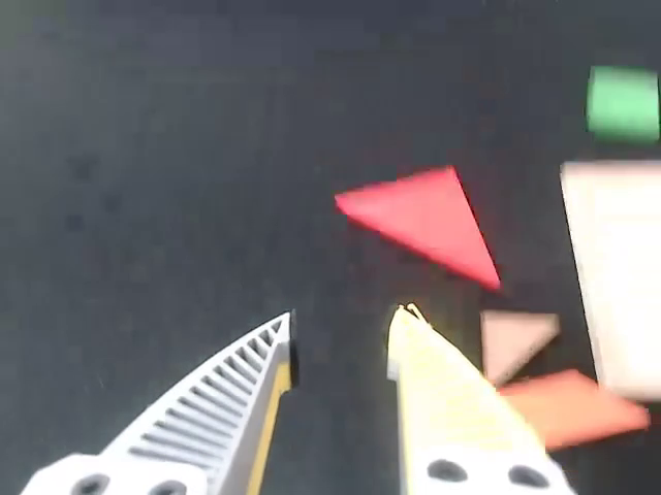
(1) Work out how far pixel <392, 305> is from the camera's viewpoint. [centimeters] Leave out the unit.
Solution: 24.3
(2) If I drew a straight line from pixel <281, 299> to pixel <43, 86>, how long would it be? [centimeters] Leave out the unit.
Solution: 23.8
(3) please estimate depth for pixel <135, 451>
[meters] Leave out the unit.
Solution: 0.079
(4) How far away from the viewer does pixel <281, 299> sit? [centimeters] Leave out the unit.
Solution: 25.1
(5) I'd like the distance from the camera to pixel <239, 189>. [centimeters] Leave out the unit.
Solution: 28.2
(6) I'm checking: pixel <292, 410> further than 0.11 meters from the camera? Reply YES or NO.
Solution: YES
